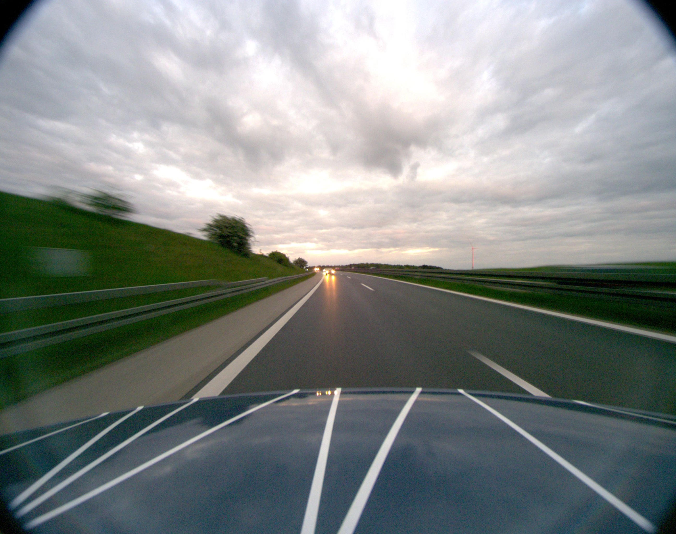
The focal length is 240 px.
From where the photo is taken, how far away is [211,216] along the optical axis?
100 feet

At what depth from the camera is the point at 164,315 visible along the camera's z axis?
5827mm

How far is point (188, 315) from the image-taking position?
7787mm

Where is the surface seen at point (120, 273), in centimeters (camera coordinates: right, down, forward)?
(-966, 17, 1050)

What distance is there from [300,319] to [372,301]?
4634mm

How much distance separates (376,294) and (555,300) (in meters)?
7.57

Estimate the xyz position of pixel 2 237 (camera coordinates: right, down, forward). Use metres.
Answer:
(-11.83, -1.11, 8.34)

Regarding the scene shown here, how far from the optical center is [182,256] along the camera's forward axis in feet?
57.5

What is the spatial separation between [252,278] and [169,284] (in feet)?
37.4

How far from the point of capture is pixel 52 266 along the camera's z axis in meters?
7.76

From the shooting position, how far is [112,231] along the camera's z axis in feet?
47.7

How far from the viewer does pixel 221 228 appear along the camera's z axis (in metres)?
31.5

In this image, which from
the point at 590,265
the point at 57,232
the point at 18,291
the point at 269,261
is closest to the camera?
the point at 18,291

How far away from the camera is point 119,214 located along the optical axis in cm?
1750

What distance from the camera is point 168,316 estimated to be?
19.4 ft

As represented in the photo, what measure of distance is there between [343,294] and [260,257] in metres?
29.5

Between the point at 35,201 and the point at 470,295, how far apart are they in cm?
2416

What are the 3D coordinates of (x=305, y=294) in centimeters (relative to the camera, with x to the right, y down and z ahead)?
(-216, 154, 1490)

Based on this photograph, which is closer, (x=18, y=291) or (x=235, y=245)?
(x=18, y=291)

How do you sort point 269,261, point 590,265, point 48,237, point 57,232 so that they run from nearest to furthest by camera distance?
point 48,237 < point 57,232 < point 590,265 < point 269,261

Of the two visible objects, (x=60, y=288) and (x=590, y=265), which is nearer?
(x=60, y=288)

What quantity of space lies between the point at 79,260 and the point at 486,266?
4745 centimetres

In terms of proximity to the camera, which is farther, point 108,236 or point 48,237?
point 108,236
